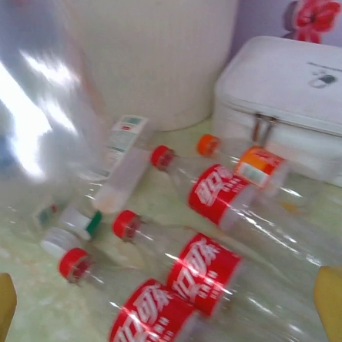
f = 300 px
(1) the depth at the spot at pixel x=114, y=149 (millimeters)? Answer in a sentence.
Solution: From the viewpoint of this photo, the spot at pixel x=114, y=149 is 351 mm away.
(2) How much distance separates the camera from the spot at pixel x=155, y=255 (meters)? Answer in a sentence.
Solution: The distance between the lens and the spot at pixel x=155, y=255 is 0.276 m.
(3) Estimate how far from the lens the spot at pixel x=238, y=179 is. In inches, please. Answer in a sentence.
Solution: The spot at pixel x=238, y=179 lies at roughly 12.7 in from the camera.
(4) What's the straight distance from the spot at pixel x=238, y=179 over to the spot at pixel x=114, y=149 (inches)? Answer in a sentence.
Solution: The distance separating the spot at pixel x=238, y=179 and the spot at pixel x=114, y=149 is roughly 5.7 in.
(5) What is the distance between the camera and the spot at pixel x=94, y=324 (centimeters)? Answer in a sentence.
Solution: The camera is separated from the spot at pixel x=94, y=324 by 27.6 cm.
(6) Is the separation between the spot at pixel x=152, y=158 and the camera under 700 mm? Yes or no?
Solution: Yes
